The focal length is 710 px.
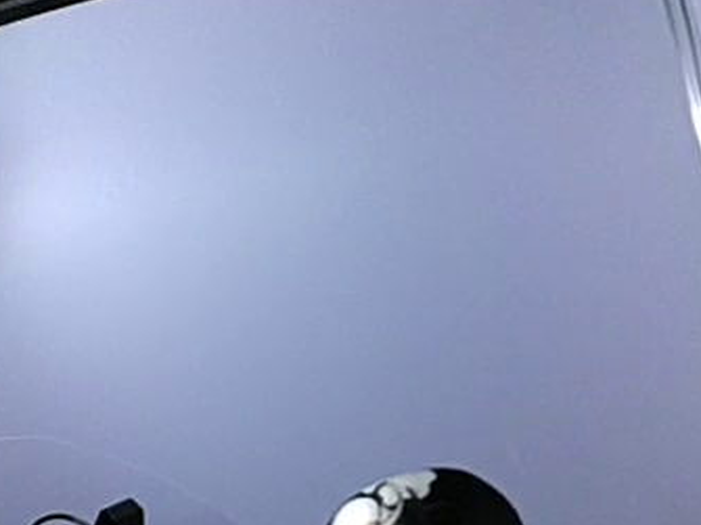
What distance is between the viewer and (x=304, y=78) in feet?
2.50

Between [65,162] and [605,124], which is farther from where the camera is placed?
[605,124]

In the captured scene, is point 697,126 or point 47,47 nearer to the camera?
point 47,47

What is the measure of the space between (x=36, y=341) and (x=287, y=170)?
32.3 centimetres

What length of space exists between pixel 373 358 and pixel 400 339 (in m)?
0.04

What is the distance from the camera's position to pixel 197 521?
2.368 feet

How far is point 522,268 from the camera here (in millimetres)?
792

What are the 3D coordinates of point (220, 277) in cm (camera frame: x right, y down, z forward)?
(-13.6, 1.4, 73.9)

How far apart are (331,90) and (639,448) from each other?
1.857 ft

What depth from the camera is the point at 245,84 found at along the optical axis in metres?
0.75

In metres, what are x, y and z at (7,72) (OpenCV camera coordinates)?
(-0.384, -0.213, 0.715)

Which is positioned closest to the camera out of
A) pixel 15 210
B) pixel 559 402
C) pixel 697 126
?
pixel 15 210

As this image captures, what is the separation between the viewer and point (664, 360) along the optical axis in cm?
82.0

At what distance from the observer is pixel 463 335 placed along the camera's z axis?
2.547 ft

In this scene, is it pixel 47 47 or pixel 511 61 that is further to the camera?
pixel 511 61

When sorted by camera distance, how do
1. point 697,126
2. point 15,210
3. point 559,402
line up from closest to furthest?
1. point 15,210
2. point 559,402
3. point 697,126

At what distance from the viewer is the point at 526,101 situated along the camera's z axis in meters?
0.80

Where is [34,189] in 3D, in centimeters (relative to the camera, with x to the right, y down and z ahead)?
(-33.9, -8.3, 71.3)

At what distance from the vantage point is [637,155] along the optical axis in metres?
0.83

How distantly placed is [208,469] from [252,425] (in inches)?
2.66

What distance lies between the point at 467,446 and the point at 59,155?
551mm

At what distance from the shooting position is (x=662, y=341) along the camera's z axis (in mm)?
820

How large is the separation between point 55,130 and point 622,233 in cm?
66.3
